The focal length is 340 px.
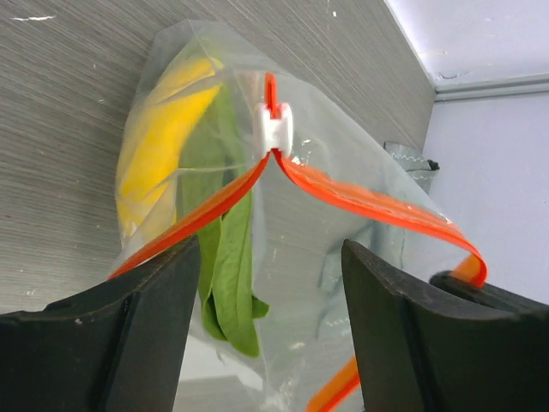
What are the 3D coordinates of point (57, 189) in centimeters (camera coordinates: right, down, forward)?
(-15.6, -1.3, 23.9)

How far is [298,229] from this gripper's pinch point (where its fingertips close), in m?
0.298

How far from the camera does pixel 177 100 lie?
0.806 ft

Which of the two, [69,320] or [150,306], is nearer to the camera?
[69,320]

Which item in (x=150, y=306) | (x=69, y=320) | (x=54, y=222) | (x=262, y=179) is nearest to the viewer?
(x=69, y=320)

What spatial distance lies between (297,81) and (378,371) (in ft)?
1.217

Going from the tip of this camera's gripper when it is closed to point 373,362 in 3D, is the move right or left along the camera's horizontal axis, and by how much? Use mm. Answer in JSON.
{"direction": "right", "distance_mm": 32}

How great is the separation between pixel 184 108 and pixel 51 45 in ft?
0.315

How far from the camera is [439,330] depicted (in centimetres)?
6.2

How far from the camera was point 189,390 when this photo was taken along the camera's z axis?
34.4 centimetres

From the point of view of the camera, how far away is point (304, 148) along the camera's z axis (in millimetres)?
431

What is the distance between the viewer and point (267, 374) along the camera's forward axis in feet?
1.412

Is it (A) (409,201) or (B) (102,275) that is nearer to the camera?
(B) (102,275)

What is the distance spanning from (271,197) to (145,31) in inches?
8.29

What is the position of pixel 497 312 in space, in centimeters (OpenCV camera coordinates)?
(4.8, 2.3, 7.2)

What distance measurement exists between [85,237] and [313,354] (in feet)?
1.239

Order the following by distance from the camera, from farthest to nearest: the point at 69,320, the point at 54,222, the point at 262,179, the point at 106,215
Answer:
the point at 262,179
the point at 106,215
the point at 54,222
the point at 69,320

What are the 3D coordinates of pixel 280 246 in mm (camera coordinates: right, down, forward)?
(7, 49, 422)

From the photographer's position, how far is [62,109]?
23.6 centimetres

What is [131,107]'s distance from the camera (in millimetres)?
270

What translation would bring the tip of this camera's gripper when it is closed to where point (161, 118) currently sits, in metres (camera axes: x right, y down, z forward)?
(-0.079, -0.081, 0.091)

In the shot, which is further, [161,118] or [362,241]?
[362,241]

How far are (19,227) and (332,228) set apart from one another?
37.9 centimetres

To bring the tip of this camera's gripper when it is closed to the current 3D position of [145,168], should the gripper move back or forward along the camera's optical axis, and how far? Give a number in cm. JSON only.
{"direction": "forward", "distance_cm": 9.0}

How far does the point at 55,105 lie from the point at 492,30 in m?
0.684

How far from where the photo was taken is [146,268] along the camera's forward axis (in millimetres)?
105

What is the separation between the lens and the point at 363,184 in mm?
551
